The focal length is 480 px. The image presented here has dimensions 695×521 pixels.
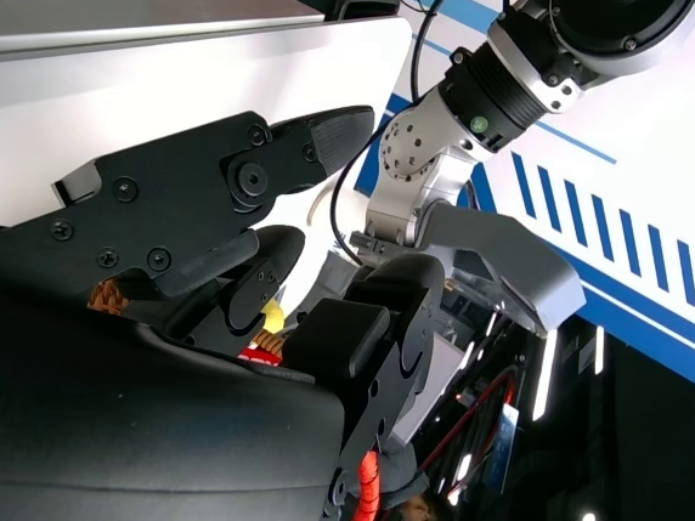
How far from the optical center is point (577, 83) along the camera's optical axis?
1.085 feet

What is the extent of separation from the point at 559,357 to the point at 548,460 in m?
1.067

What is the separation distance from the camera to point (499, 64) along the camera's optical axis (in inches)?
13.24

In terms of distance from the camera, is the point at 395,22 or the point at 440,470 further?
the point at 440,470

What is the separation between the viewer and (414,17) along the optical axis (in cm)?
100.7

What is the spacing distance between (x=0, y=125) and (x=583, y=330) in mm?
4998

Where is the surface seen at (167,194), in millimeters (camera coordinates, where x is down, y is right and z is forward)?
(-10, -29, 76)

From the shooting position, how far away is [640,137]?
0.907m

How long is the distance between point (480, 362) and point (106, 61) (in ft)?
16.848

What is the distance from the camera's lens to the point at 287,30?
338mm

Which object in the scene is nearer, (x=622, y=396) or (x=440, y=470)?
(x=622, y=396)

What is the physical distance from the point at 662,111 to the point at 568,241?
0.327 metres

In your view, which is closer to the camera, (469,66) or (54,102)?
(54,102)

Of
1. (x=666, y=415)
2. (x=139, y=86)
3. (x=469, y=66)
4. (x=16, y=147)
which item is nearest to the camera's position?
(x=16, y=147)

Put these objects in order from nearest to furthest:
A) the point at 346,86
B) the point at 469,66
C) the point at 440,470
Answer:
the point at 469,66 → the point at 346,86 → the point at 440,470

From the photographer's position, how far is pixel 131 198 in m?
0.072

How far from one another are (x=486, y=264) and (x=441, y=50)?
0.862 m

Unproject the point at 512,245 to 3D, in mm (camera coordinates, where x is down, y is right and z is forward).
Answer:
(-9, 100, 292)

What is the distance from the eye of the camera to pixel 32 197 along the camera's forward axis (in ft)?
0.759

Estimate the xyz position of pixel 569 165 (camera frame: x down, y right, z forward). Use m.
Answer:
(-0.198, 0.462, 0.997)

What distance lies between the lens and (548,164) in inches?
39.95

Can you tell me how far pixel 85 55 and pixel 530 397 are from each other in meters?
5.031

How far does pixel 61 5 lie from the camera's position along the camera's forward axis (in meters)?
0.219
